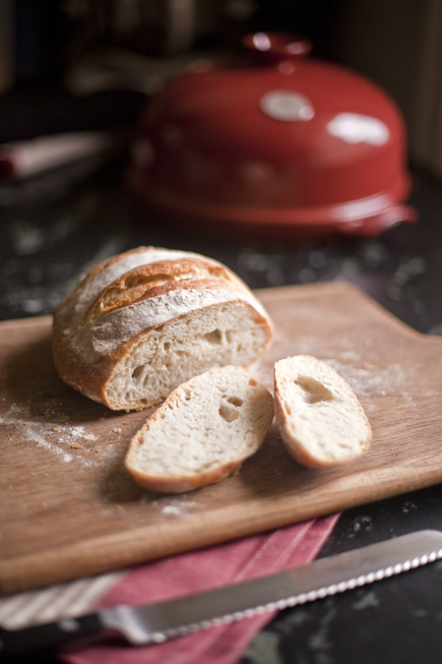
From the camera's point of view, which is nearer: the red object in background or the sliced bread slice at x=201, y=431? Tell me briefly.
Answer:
Looks like the sliced bread slice.
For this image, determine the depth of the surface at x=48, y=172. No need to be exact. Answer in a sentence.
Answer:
The camera is 46 inches from the surface at x=48, y=172.
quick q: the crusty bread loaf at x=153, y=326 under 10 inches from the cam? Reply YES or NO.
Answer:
NO
